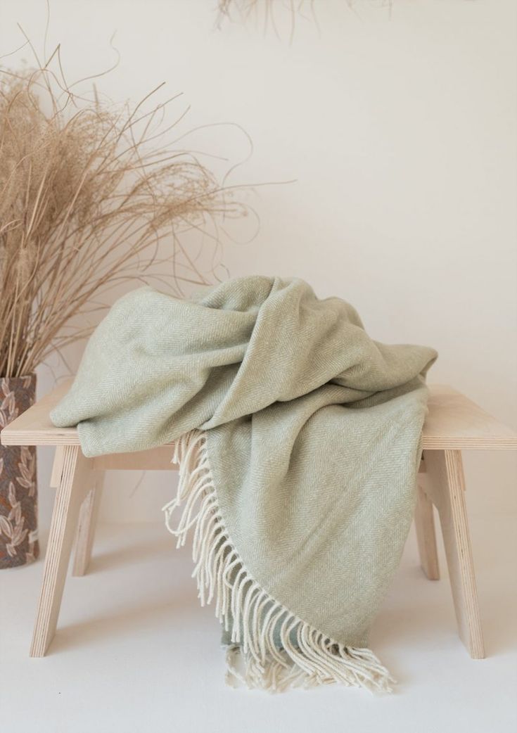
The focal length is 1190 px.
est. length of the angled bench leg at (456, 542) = 38 centimetres.
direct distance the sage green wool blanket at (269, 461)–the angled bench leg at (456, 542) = 39 centimetres.
